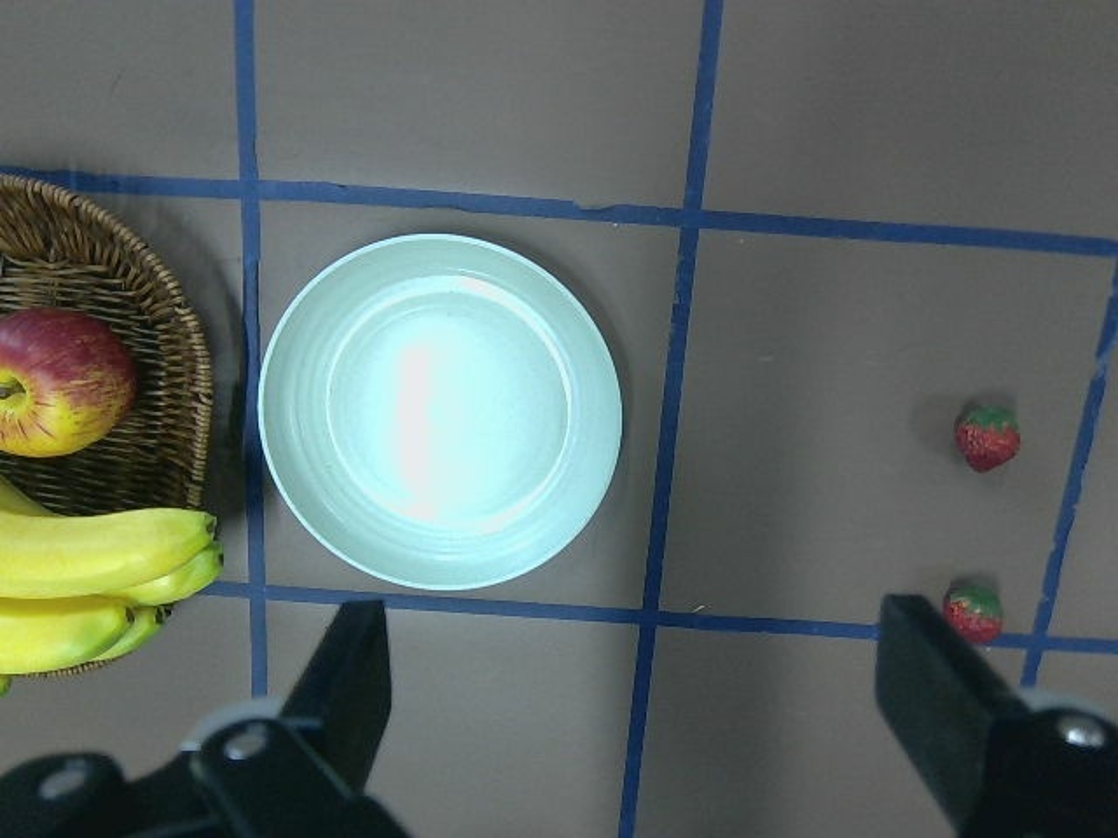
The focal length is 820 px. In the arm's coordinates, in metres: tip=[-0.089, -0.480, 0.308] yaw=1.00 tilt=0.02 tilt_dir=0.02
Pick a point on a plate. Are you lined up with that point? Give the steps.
Plate: at (437, 411)
Going straight down, the gripper lands at: (601, 371)
Error right in the image ≈ -0.093 m
Error up in the image ≈ -0.024 m
Image right, in the arm's axes = (cos(yaw), sin(yaw)) = (cos(1.00), sin(1.00)) = (0.540, 0.841)
Image up, in the arm's axes = (-sin(yaw), cos(yaw)) = (-0.841, 0.540)
Move = error right × image right + error up × image up = -0.093 × (0.540, 0.841) + (-0.024) × (-0.841, 0.540) = (-0.030, -0.091) m
Target = tip + move = (-0.089, -0.480) + (-0.030, -0.091) = (-0.119, -0.571) m
Length of the move = √((-0.030)² + (-0.091)²) = 0.096 m
Lined up (within 0.02 m)? 0.096 ≥ 0.02, so no
